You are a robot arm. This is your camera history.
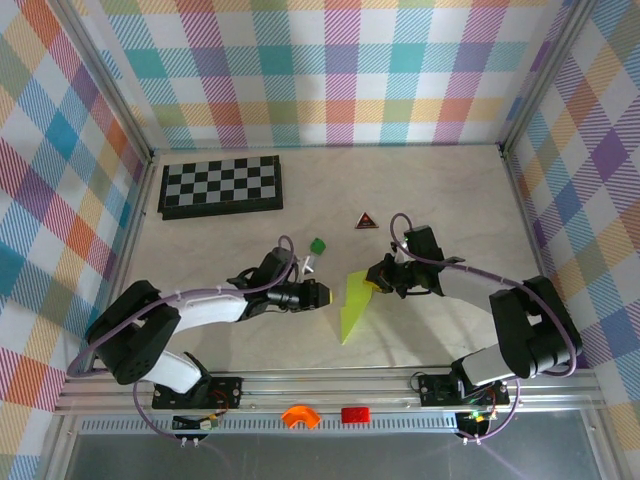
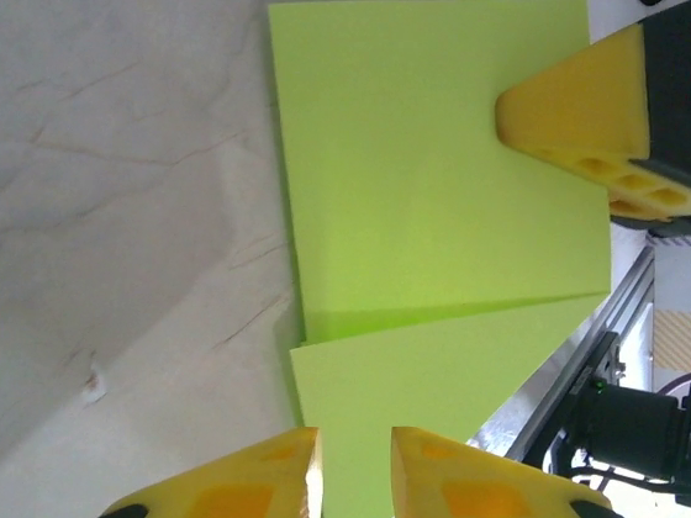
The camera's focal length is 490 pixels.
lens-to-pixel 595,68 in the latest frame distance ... 4.9 in.
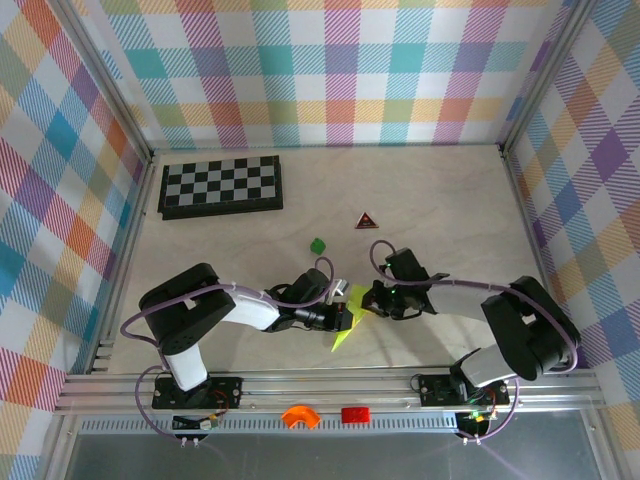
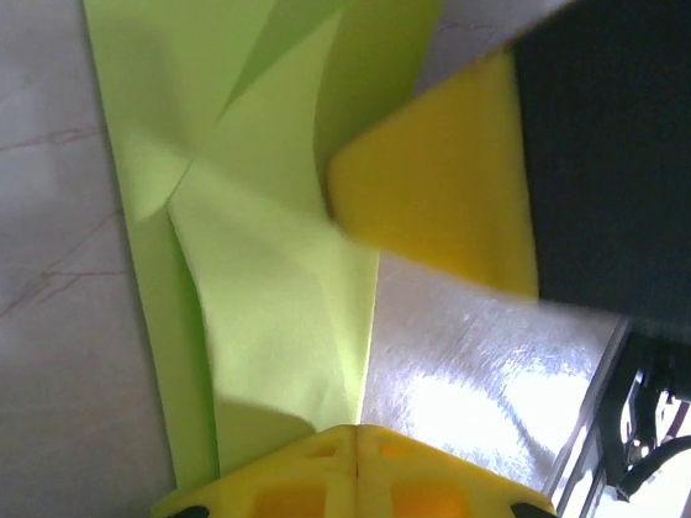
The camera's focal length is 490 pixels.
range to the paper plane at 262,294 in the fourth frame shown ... 3.2 in.
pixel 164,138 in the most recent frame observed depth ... 2.7 in.
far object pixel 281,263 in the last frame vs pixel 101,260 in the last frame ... Pixel 281,263 in the last frame.
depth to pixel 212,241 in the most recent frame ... 2.9 in.
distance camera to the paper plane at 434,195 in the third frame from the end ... 5.5 in.
